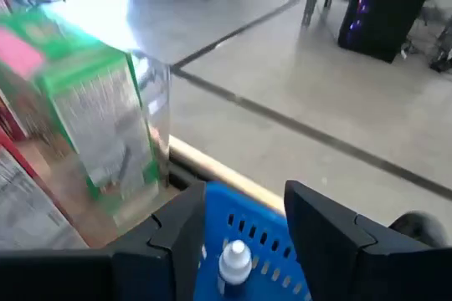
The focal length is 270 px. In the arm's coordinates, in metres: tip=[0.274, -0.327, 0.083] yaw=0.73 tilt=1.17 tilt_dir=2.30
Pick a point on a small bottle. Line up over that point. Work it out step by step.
Small bottle: at (235, 258)
Where the gripper would land: (244, 254)
Gap right in the picture ≈ -0.005 m
Gap up in the picture ≈ -0.001 m
Picture right, in the arm's axes = (cos(yaw), sin(yaw)) = (cos(0.73), sin(0.73)) = (0.745, 0.667)
Picture up, in the arm's axes = (-sin(yaw), cos(yaw)) = (-0.667, 0.745)
Move = gap right × picture right + gap up × picture up = -0.005 × (0.745, 0.667) + (-0.001) × (-0.667, 0.745) = (-0.003, -0.004) m
New position = tip + move = (0.274, -0.327) + (-0.003, -0.004) = (0.271, -0.331) m
Distance to move = √((-0.003)² + (-0.004)²) = 0.005 m
Lined up before the move (within 0.02 m)? 0.005 < 0.02, so yes
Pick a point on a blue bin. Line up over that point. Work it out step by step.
Blue bin: at (240, 220)
Where the gripper would land: (244, 254)
Gap right in the picture ≈ -0.002 m
Gap up in the picture ≈ 0.022 m
Picture right, in the arm's axes = (cos(yaw), sin(yaw)) = (cos(0.73), sin(0.73)) = (0.745, 0.667)
Picture up, in the arm's axes = (-sin(yaw), cos(yaw)) = (-0.667, 0.745)
Move = gap right × picture right + gap up × picture up = -0.002 × (0.745, 0.667) + 0.022 × (-0.667, 0.745) = (-0.016, 0.015) m
New position = tip + move = (0.274, -0.327) + (-0.016, 0.015) = (0.258, -0.312) m
Distance to move = √((-0.016)² + 0.015²) = 0.022 m
Lined up before the move (within 0.02 m)? 0.022 ≥ 0.02, so no
